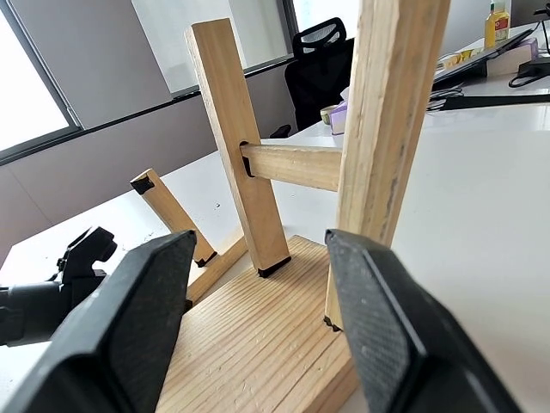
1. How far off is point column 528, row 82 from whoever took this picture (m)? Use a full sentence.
The distance from the camera to point column 528, row 82 is 0.549 meters.
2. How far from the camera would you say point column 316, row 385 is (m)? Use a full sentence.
Point column 316, row 385 appears at a camera distance of 0.151 meters.
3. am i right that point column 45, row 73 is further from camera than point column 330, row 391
yes
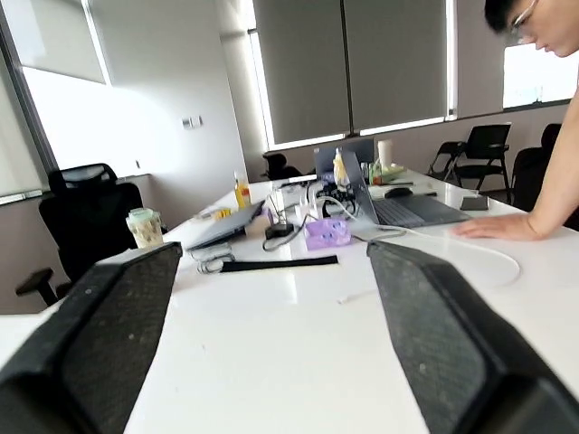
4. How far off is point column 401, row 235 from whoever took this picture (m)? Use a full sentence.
The distance from the camera to point column 401, row 235 is 0.715 meters.
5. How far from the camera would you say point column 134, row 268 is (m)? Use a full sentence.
Point column 134, row 268 appears at a camera distance of 0.074 meters.
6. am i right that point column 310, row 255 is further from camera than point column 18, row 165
no
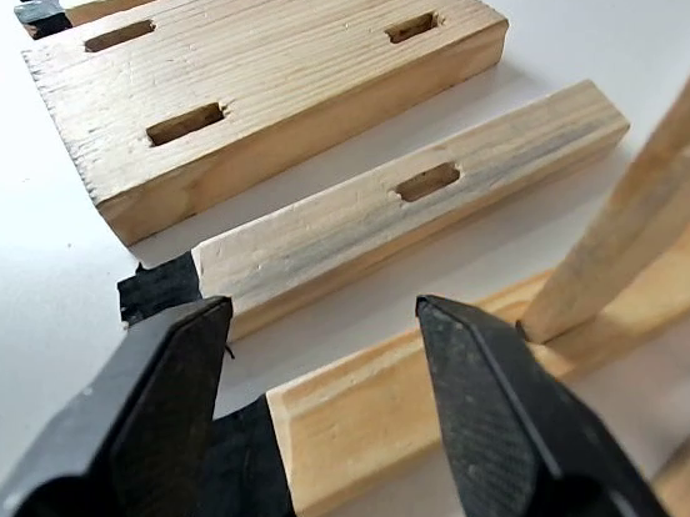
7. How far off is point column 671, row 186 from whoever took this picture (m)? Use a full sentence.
The distance from the camera to point column 671, row 186 is 0.081 meters.
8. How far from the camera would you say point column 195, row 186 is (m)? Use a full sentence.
Point column 195, row 186 appears at a camera distance of 0.162 meters.
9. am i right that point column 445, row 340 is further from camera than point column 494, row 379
yes
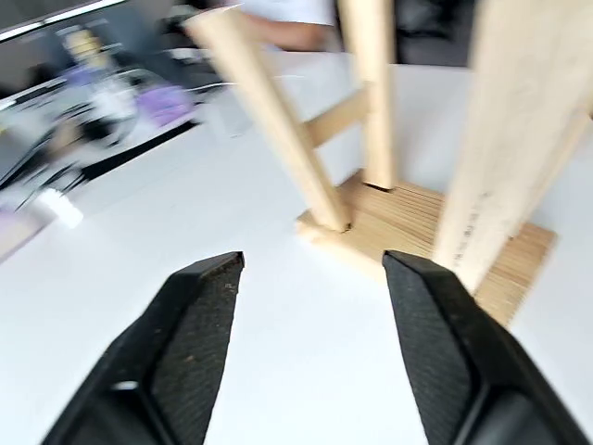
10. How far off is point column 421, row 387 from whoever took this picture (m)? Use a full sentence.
The distance from the camera to point column 421, row 387 is 0.071 meters.
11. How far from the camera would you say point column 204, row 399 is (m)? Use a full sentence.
Point column 204, row 399 appears at a camera distance of 0.068 meters.
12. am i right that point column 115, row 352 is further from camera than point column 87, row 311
no
